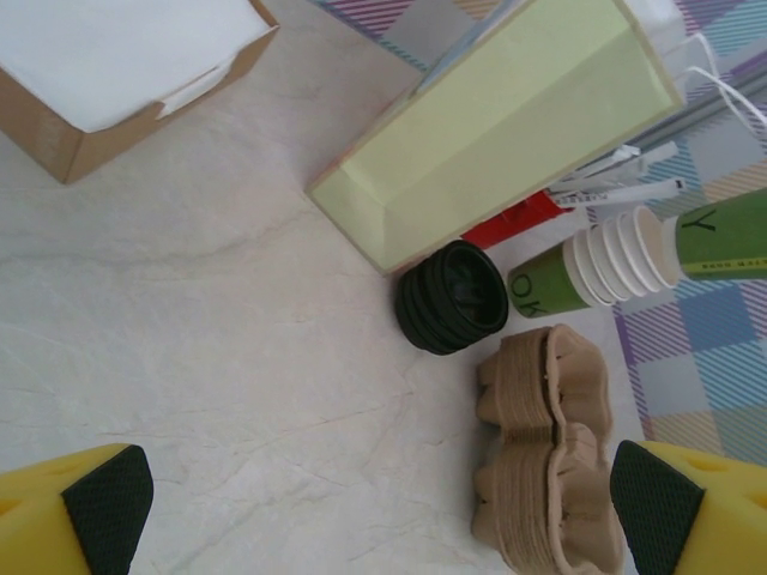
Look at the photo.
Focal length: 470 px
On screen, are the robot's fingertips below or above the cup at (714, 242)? Below.
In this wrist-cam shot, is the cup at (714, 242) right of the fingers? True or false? True.
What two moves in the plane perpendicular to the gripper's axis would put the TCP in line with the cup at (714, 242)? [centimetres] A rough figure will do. Right: 29 cm, down: 7 cm.
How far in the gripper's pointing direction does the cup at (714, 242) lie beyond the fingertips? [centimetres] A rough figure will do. 31 cm.
